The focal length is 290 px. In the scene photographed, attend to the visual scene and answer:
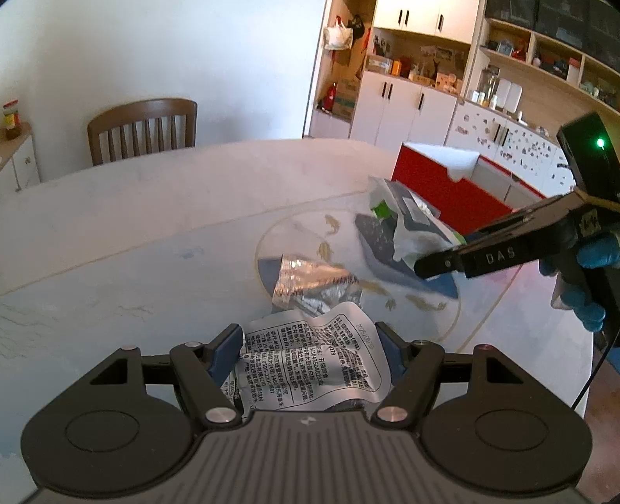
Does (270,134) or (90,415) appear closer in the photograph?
(90,415)

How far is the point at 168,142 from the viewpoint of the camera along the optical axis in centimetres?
102.2

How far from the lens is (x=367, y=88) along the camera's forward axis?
7.733 feet

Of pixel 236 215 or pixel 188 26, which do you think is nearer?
pixel 236 215

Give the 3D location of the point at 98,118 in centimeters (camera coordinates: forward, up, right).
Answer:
(72.1, 45.5, -70.7)

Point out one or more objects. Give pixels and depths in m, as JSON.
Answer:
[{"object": "silver foil bag", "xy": [310, 283], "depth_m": 0.218}, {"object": "tissue pack", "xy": [411, 221], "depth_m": 0.227}, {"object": "crumpled white packet", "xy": [310, 366], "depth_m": 0.124}]

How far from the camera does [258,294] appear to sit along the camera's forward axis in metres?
0.27

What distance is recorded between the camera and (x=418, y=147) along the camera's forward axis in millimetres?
441

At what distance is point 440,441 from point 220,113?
1324 mm

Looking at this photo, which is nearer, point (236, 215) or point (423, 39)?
point (236, 215)

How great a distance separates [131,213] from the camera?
339mm

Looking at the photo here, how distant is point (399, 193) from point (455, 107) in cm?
211.8

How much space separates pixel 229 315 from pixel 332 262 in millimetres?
134

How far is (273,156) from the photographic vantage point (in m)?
0.57

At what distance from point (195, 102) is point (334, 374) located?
45.75 inches

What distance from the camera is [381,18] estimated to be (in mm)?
1931

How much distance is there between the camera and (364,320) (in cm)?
14.2

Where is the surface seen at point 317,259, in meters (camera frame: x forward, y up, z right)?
(0.328, -0.008, 0.008)
